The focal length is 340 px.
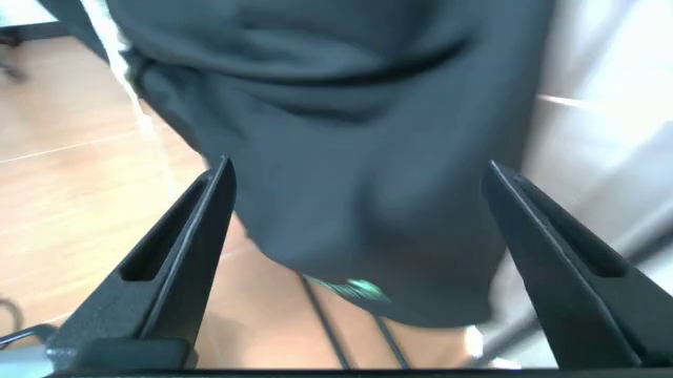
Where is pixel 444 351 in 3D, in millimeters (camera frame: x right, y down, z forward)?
(360, 534, 1103)

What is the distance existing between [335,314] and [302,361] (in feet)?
0.61

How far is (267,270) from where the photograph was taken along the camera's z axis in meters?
1.23

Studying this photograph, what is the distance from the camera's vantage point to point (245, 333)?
1.07 m

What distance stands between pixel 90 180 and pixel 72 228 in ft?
0.79

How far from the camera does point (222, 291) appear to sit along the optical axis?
1158 millimetres

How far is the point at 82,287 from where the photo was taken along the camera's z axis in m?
1.10

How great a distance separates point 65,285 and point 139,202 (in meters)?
0.38

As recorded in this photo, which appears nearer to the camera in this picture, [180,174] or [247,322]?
[247,322]

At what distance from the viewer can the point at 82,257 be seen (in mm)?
1158

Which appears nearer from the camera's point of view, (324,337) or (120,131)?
(324,337)

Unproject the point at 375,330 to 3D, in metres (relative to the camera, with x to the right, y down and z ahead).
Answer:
(0.137, 0.473, 1.129)

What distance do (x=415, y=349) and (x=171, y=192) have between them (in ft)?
3.65

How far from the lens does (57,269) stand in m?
1.12

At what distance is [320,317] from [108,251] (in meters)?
0.79

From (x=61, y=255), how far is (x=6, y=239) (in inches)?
7.97

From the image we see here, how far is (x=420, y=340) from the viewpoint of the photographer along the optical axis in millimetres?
1117

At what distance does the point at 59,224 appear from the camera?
122.9 cm

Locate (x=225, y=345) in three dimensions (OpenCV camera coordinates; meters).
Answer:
(-0.342, 0.488, 1.040)

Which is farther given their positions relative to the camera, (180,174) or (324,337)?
(180,174)

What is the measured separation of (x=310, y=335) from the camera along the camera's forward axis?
1.10 meters
